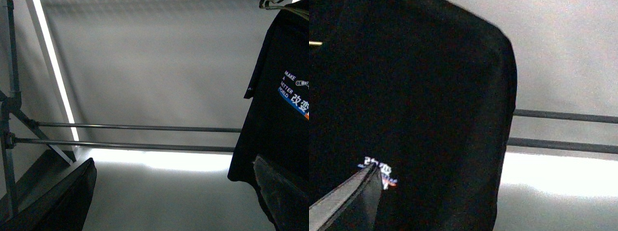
For the black T-shirt located at column 383, row 79, what's the left/right correction for the gripper?
[A] left: 0.086 m [B] right: 0.086 m
A
The black T-shirt located at column 383, row 79 is how far from the camera?
[A] 0.075 m [B] 0.138 m [C] 0.040 m [D] 0.254 m
D
